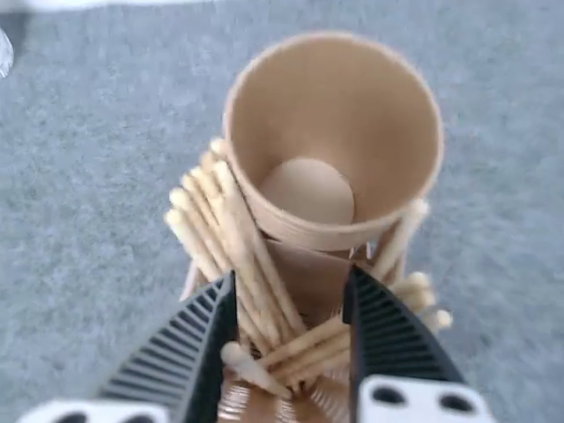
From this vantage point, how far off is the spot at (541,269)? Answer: It's about 24.8 centimetres away.
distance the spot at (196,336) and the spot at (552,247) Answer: It comes to 24.7 centimetres.
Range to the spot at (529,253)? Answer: Its depth is about 25.2 centimetres.
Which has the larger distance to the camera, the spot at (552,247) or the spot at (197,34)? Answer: The spot at (197,34) is the more distant one.
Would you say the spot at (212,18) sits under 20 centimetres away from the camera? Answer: No
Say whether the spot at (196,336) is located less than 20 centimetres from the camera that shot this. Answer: Yes
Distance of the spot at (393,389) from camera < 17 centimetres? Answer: Yes
